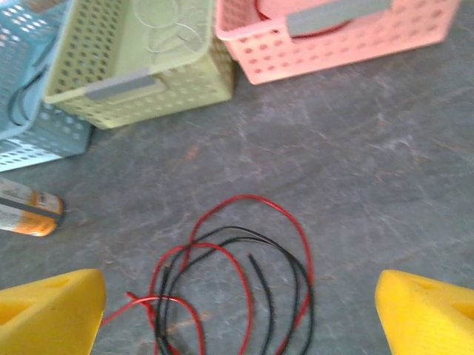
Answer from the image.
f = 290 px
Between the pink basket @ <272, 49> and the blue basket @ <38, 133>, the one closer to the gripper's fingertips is the pink basket.
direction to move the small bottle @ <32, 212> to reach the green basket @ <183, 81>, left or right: right
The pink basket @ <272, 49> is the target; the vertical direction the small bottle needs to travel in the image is up.
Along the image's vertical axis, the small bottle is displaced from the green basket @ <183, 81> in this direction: down.
